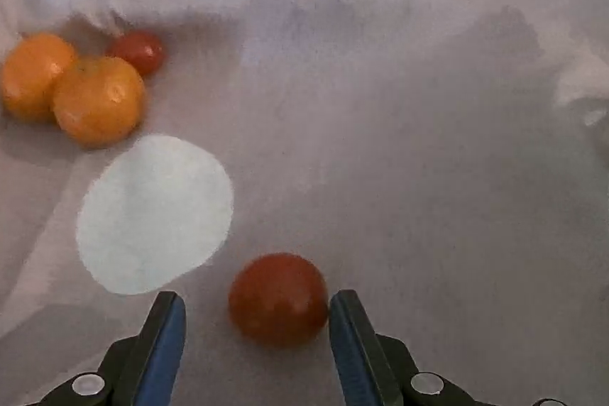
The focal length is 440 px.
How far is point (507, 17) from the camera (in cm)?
16.0
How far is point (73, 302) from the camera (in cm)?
14.9
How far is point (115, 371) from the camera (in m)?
0.082
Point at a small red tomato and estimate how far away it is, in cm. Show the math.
Location: (276, 303)
Edges: (278, 253), (278, 346)
Size in the image = 346 - 253 = 93 px
True size ~ 2.7 cm
Distance from the camera = focal length * true size / size in the image = 440 * 2.7 / 93 = 12.8 cm
